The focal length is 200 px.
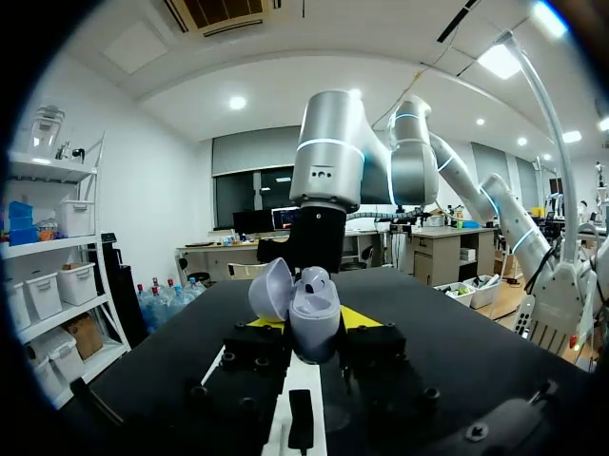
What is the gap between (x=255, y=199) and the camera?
9.813 feet

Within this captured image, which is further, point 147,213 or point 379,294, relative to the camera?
point 147,213

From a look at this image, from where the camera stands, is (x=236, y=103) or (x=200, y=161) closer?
(x=236, y=103)

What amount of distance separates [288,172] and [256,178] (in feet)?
1.703

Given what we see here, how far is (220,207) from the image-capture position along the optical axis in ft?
9.801

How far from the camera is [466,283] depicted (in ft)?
4.641

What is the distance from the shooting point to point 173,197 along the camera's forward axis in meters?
2.218

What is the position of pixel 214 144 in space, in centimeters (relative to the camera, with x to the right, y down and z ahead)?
(-169.1, -149.0, 289.0)

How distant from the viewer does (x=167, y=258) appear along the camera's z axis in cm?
201.9

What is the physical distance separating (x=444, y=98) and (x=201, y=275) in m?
3.791

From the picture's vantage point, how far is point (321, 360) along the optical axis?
9.4 centimetres

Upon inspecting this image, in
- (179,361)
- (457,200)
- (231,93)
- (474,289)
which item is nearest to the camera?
(179,361)

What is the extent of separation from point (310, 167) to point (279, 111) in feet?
8.678

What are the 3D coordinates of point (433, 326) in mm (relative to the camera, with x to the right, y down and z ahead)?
(216, 170, 285)

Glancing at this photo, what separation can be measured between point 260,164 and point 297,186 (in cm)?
295.8

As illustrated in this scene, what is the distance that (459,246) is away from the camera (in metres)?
1.559

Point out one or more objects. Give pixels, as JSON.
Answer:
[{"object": "open lilac earbud case", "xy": [303, 297]}]

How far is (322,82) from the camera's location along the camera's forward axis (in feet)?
5.721
